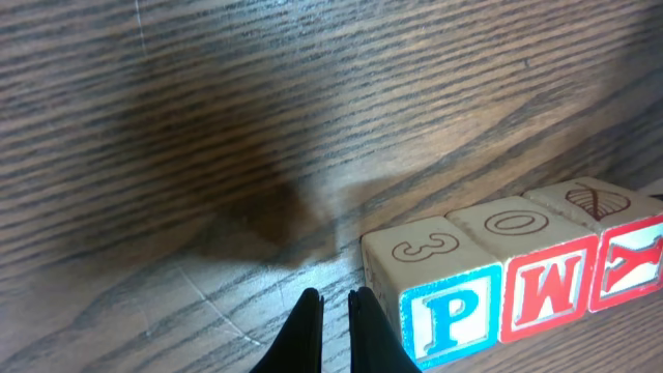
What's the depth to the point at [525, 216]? About 10.6cm.
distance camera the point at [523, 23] About 9.9cm.
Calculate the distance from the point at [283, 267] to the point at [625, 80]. About 13.2cm.
